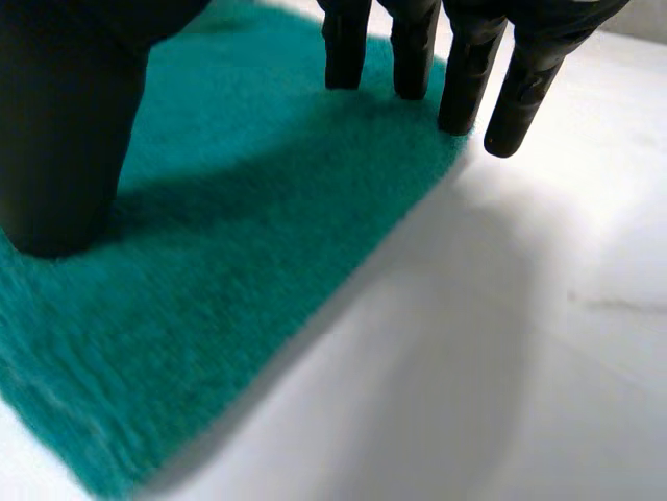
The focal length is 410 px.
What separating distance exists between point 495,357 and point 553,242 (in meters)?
0.071

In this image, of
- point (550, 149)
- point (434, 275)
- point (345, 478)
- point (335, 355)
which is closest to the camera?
point (345, 478)

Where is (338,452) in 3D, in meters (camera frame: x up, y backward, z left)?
(-0.051, -0.101, -0.002)

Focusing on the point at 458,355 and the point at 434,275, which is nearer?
the point at 458,355

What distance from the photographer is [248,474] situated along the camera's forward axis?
0.315 ft

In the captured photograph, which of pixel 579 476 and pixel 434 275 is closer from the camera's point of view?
pixel 579 476

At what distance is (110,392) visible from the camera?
0.107 metres

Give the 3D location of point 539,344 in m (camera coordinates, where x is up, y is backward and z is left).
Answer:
(-0.031, -0.129, -0.066)

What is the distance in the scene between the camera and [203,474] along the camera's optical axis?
9.6cm

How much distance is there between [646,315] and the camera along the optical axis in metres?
0.141

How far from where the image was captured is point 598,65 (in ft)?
1.252

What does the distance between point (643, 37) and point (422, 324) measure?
0.577 meters

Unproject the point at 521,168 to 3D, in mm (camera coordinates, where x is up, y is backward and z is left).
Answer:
(41, -214, -100)

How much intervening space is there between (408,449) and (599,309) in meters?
0.090

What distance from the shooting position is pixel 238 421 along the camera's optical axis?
4.17 inches

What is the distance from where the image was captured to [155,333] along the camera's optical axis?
10.8cm

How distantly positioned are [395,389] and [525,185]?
0.137m

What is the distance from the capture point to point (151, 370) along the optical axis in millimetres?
111

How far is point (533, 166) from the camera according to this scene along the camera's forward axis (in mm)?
217

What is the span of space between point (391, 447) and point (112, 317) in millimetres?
82

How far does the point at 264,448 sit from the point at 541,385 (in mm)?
80

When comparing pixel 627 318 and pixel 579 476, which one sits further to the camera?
pixel 627 318

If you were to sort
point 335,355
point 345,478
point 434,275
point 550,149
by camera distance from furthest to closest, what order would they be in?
point 550,149, point 434,275, point 335,355, point 345,478
